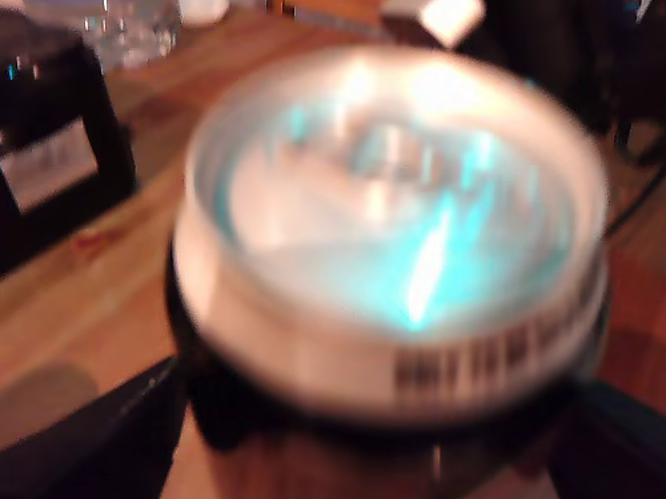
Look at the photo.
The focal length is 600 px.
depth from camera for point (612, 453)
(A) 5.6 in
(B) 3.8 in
B
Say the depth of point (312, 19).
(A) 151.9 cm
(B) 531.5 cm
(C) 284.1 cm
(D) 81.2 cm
D
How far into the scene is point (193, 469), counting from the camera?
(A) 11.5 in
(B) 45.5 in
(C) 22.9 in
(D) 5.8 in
A
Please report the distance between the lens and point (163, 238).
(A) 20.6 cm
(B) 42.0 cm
B
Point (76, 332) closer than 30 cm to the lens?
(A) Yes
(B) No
B
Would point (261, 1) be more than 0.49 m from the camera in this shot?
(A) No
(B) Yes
B
